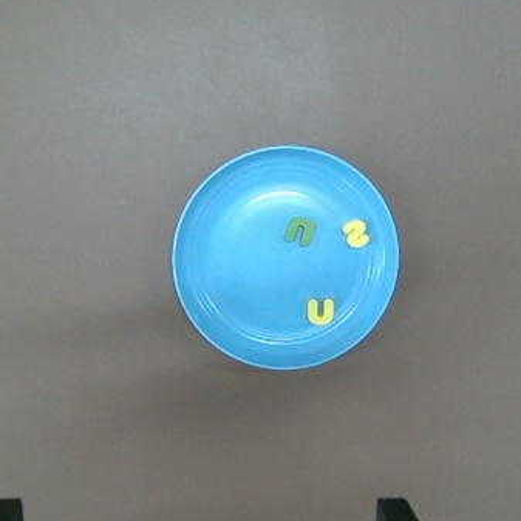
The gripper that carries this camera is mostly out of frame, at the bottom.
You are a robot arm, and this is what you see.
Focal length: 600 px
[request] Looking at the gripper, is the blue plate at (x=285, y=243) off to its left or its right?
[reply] right
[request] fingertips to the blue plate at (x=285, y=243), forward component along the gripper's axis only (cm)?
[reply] 38.2 centimeters
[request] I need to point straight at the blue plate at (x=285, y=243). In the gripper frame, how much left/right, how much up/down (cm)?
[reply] right by 5.0 centimeters, then up by 6.6 centimeters
